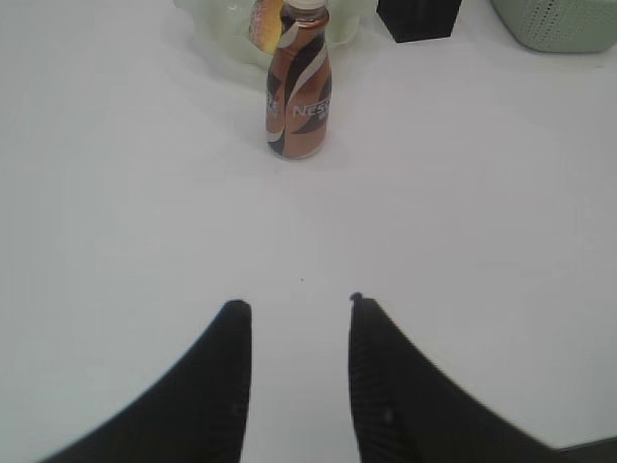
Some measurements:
end effector to the bottle at <298, 93> axial: 32 cm.
